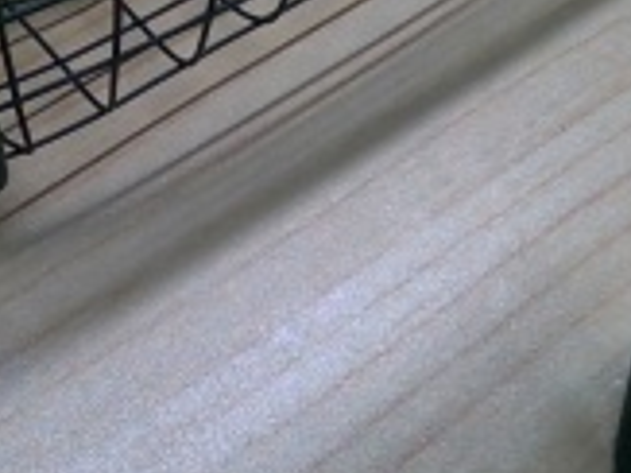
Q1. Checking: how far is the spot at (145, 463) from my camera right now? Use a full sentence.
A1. From the lens, the spot at (145, 463) is about 0.095 m away.

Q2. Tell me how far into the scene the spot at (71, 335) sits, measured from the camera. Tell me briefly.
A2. The scene depth at the spot at (71, 335) is 0.100 m.

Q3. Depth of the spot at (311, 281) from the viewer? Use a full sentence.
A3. From where the picture was taken, the spot at (311, 281) is about 0.111 m away.

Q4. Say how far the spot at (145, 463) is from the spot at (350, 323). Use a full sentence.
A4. The vector from the spot at (145, 463) to the spot at (350, 323) has a length of 0.031 m.

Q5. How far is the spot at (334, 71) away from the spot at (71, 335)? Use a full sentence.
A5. The vector from the spot at (334, 71) to the spot at (71, 335) has a length of 0.056 m.

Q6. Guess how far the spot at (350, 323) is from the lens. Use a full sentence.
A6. The camera sees the spot at (350, 323) at a depth of 0.109 m.

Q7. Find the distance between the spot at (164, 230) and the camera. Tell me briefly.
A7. The depth of the spot at (164, 230) is 0.110 m.

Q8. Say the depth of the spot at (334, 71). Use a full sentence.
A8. The range from the camera to the spot at (334, 71) is 0.129 m.

